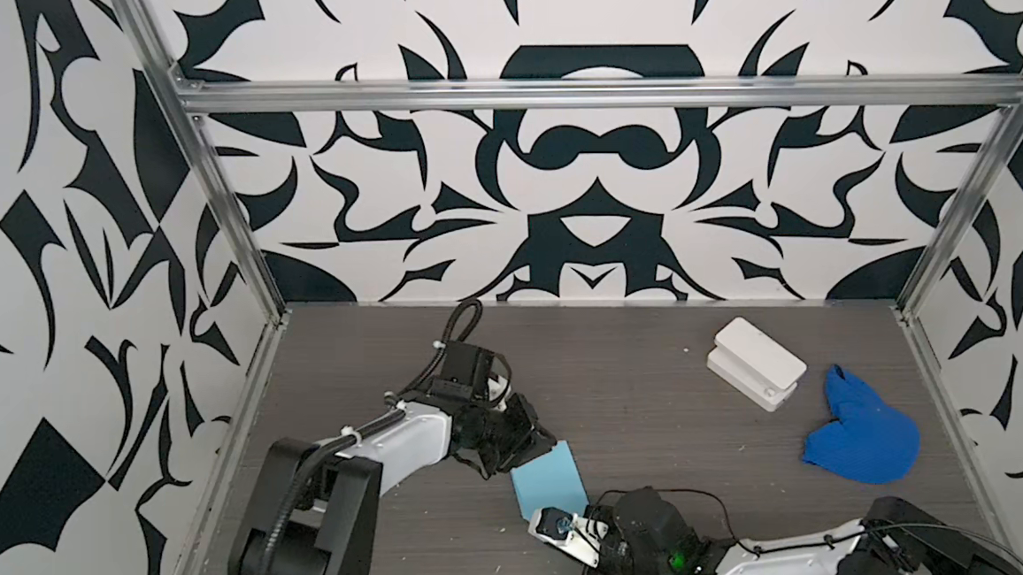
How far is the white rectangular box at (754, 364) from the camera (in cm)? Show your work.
Endpoints: (713, 336), (796, 391)
Real size ≈ 15.7 cm
Apparent size = √((796 − 713)² + (391 − 336)²) = 100 px
Focal length ≈ 670 px
Distance = focal length × real size ÷ apparent size = 670 × 15.7 ÷ 100 = 105.2 cm
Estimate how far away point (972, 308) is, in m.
1.096
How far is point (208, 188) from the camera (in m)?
1.051
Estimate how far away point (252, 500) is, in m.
0.531
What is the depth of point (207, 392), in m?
1.024
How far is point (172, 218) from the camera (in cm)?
98.0
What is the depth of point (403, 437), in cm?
63.9
